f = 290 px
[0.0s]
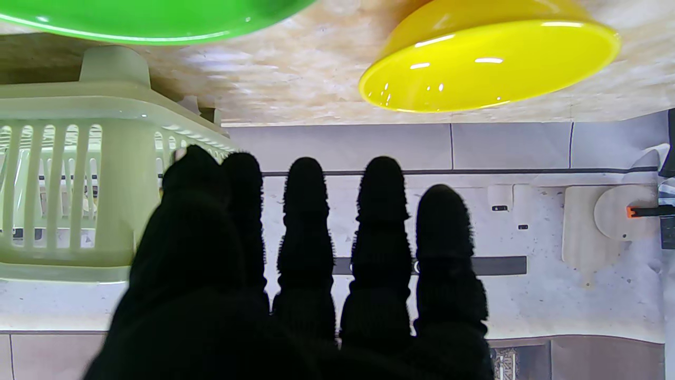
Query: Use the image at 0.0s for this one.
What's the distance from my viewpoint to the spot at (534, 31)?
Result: 17.2 cm.
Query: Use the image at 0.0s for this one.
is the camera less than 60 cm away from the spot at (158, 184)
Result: Yep.
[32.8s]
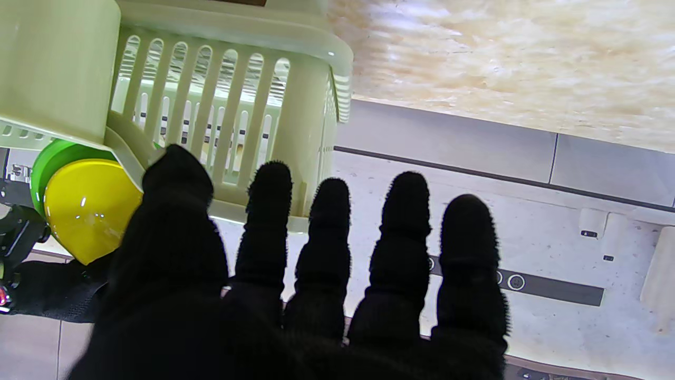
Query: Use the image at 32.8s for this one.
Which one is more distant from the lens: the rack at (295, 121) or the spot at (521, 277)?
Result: The spot at (521, 277).
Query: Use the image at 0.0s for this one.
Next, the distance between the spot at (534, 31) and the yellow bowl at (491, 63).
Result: 4.3 cm.
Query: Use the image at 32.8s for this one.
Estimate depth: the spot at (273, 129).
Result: 21.5 cm.
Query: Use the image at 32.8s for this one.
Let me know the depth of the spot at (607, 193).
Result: 52.0 cm.
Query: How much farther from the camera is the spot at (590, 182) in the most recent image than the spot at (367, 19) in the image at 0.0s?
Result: 31.6 cm.
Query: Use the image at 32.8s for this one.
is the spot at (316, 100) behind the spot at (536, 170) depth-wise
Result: Nope.
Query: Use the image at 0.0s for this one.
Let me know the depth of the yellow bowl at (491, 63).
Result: 21.5 cm.
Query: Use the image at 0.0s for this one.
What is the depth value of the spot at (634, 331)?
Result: 54.8 cm.
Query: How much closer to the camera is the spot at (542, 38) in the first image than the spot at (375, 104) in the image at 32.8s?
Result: 37.8 cm.
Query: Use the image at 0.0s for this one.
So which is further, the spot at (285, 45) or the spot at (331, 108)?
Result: The spot at (331, 108).
